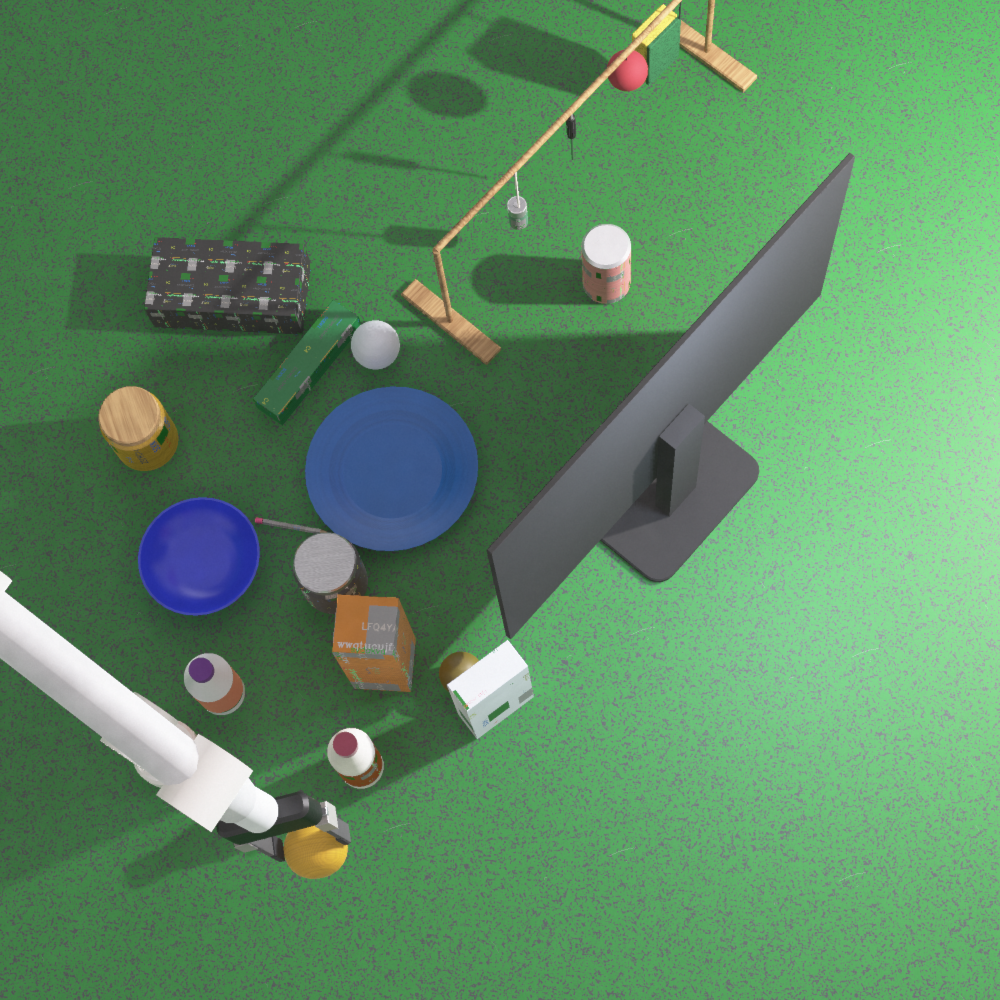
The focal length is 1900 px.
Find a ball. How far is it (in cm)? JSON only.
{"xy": [375, 344], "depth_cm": 255.6}
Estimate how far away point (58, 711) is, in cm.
249.1
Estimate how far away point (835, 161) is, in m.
2.670
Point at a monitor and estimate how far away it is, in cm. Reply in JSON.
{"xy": [670, 431], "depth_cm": 226.4}
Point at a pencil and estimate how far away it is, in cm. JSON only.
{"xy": [288, 525], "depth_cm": 254.4}
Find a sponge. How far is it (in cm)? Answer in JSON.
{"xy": [659, 44], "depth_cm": 255.4}
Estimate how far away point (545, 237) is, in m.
2.660
